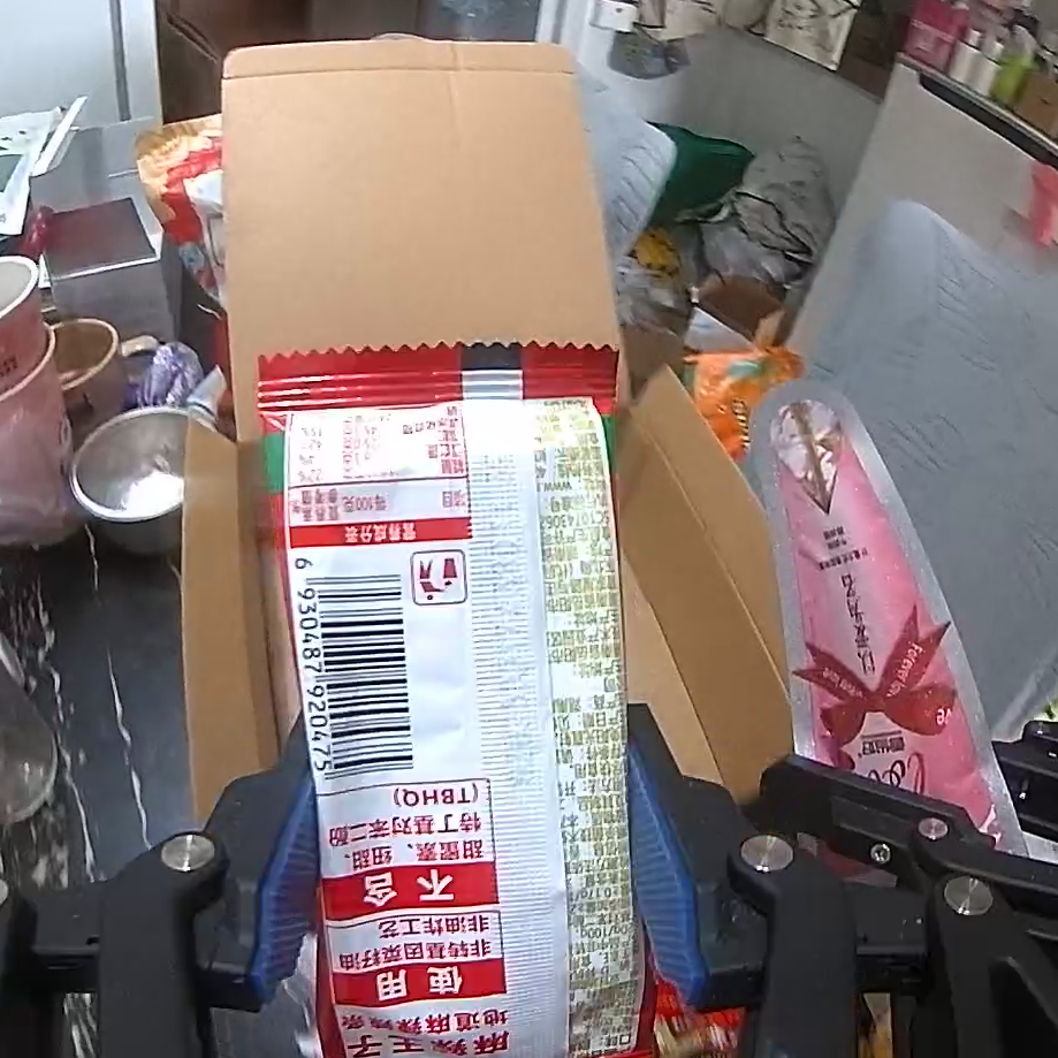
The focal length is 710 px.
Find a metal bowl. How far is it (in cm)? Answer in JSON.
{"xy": [129, 469], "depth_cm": 42.5}
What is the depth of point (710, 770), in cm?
35.7
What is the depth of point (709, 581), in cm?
35.7
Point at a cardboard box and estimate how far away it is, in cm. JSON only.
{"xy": [404, 188], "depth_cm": 37.0}
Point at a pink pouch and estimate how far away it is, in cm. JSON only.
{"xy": [884, 698], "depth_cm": 13.3}
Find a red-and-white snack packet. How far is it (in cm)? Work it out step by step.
Location: (436, 485)
Edge pixels: (308, 742), (623, 725)
Apparent span = √((623 − 308)² + (742 − 725)²) = 315 px
Actual span ≈ 4.7 cm
Depth = focal length × actual span / apparent span = 710 × 4.7 / 315 = 10.6 cm
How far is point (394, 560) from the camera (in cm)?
10.2
